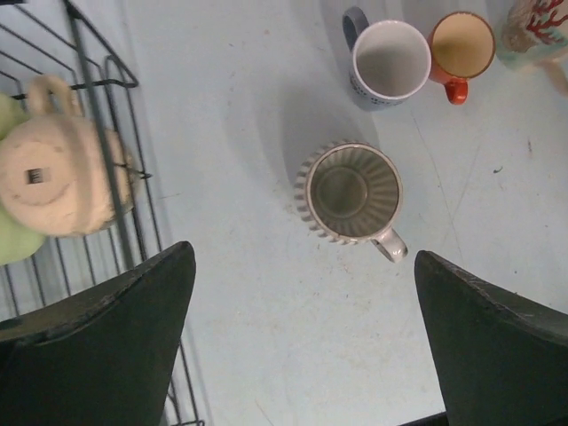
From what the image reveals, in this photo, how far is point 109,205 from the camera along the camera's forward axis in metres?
0.30

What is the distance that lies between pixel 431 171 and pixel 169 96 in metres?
0.29

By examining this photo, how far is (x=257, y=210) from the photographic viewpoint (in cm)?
41.0

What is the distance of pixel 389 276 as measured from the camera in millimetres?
414

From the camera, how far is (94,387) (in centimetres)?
8.2

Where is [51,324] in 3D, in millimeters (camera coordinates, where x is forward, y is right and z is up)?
(78, -46, -22)

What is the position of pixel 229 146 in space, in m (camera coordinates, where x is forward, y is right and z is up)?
(0.407, -0.057, 0.070)

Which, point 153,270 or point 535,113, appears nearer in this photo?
point 153,270

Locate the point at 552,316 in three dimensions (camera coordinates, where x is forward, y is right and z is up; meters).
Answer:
(0.081, 0.060, -0.023)

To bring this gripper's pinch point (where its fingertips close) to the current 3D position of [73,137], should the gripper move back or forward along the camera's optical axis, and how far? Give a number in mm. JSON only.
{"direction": "forward", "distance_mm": 149}

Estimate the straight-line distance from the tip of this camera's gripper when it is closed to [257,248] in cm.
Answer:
26.5

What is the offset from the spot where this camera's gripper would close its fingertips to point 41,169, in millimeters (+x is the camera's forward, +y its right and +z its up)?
(141, -186, 51)

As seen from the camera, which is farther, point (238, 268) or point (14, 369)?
point (238, 268)

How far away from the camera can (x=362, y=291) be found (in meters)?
0.41

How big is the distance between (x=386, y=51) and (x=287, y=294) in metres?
0.26

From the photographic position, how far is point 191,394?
1.356 feet

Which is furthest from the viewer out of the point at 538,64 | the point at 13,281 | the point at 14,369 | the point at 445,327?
the point at 13,281

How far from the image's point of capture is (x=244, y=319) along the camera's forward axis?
1.352 feet

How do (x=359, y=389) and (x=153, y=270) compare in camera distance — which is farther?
(x=359, y=389)

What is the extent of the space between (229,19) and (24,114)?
0.719 ft

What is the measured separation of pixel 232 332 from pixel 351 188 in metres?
0.20

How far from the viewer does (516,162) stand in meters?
0.41

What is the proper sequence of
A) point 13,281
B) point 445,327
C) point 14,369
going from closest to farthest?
point 14,369, point 445,327, point 13,281

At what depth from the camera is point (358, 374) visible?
16.38 inches

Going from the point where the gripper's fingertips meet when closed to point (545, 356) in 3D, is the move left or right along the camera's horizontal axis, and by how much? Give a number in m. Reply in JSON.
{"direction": "right", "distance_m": 0.040}

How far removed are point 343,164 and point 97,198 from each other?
0.23m
